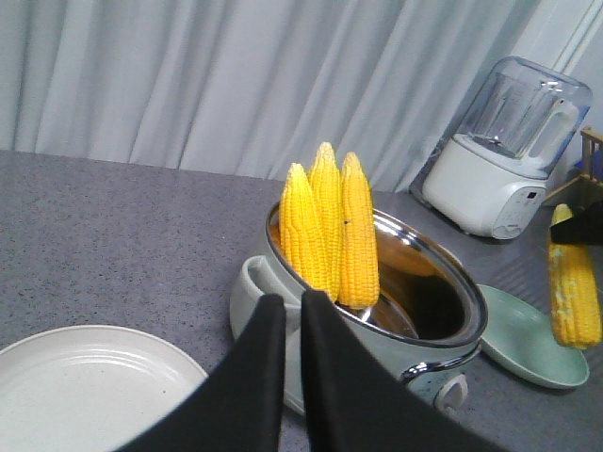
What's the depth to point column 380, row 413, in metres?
0.067 metres

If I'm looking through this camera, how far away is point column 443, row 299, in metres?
0.512 metres

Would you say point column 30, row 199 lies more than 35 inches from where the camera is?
no

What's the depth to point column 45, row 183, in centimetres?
62.2 centimetres

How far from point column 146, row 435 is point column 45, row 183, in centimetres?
64.0 centimetres

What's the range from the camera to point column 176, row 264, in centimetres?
57.5 centimetres

